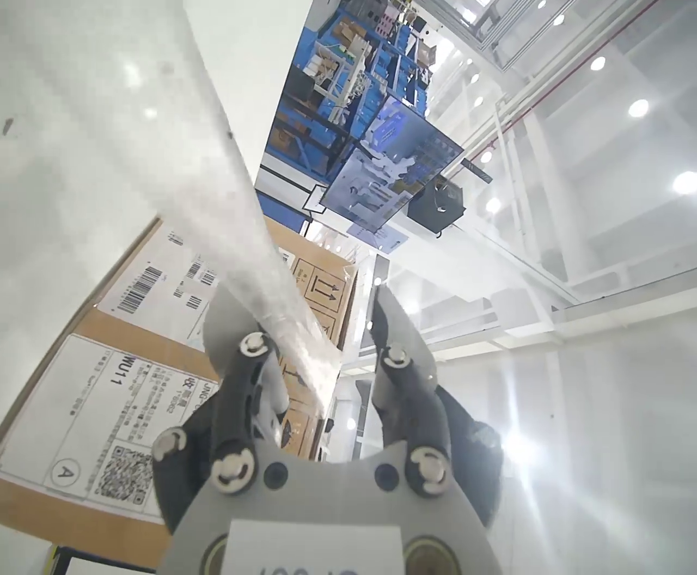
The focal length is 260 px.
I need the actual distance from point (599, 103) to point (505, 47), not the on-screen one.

Roughly 235 cm.

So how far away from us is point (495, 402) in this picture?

Roughly 453 cm.

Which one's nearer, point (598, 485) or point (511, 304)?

Point (598, 485).

